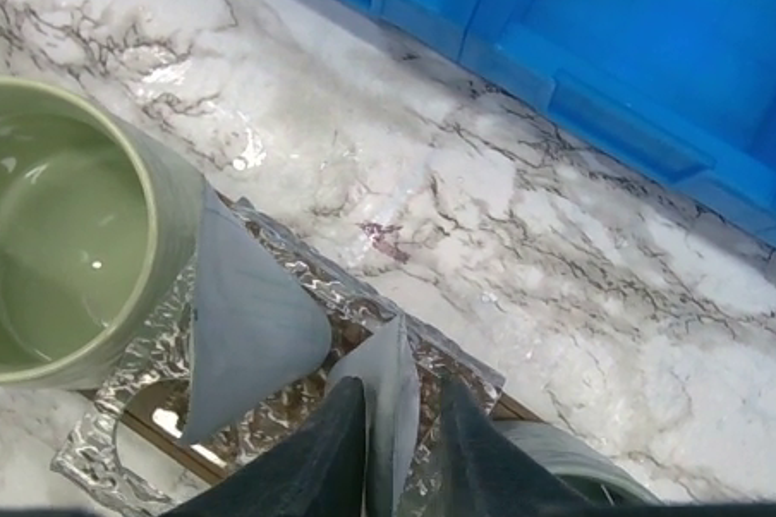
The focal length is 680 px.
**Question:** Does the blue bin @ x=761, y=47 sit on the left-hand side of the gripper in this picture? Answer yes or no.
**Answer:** no

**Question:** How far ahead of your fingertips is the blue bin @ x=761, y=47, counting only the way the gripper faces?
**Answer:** approximately 22.7 cm

